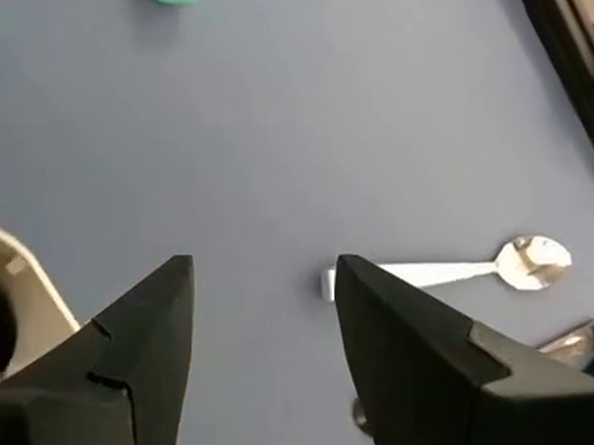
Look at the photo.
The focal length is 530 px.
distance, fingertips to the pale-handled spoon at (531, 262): 0.23 meters
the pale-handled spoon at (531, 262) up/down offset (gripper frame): down 0.08 meters
